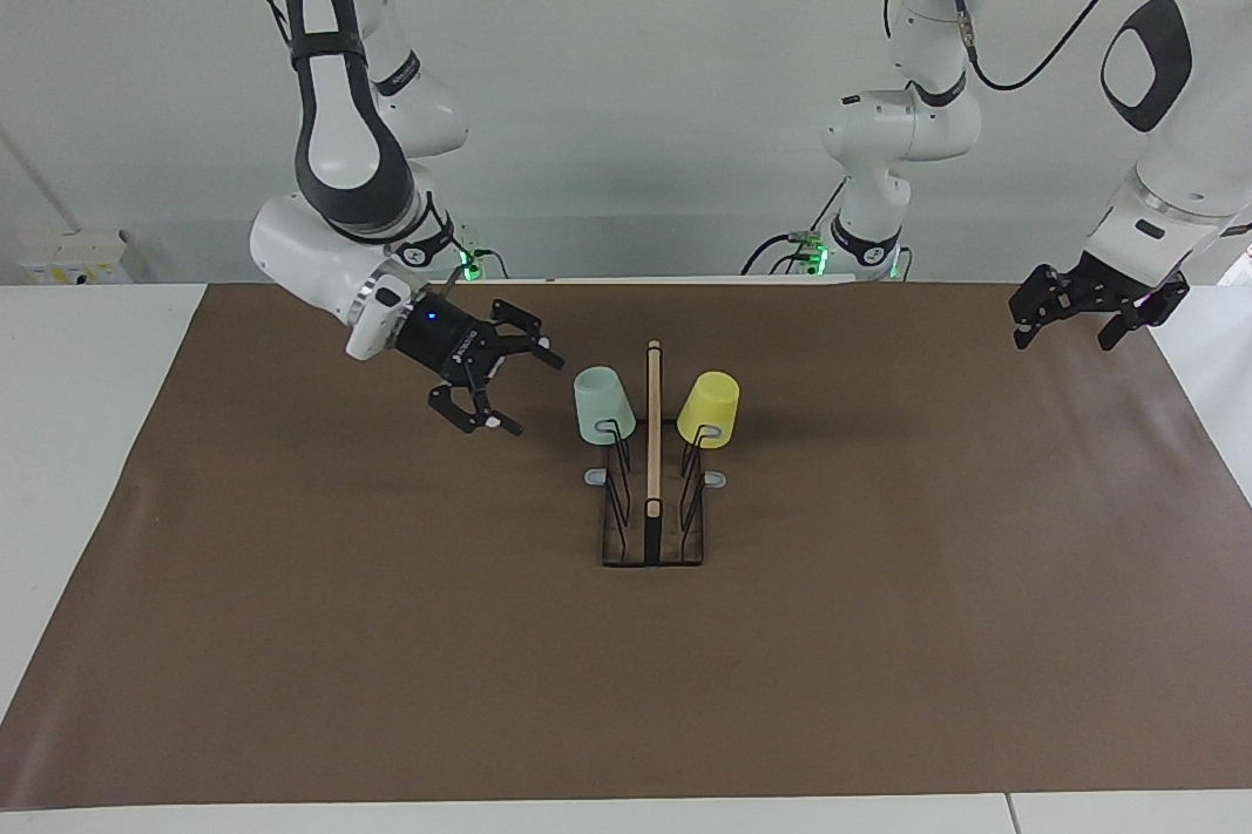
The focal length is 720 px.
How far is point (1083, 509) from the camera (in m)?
1.003
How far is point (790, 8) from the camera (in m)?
1.488
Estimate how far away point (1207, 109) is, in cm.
52.2
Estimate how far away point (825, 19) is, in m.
1.504
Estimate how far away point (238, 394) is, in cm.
108.8
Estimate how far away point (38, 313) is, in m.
1.174
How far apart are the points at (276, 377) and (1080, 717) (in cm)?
118.8
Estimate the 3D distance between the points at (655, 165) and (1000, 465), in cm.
112.4
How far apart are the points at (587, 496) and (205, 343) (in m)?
0.678
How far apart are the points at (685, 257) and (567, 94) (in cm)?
57.2
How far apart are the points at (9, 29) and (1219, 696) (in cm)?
232.4
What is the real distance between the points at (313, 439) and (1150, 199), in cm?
102.6
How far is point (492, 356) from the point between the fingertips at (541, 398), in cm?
7.2
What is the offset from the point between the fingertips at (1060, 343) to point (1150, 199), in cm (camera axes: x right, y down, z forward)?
-3.5, -9.5, -18.9
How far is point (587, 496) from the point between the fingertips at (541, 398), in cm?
23.0
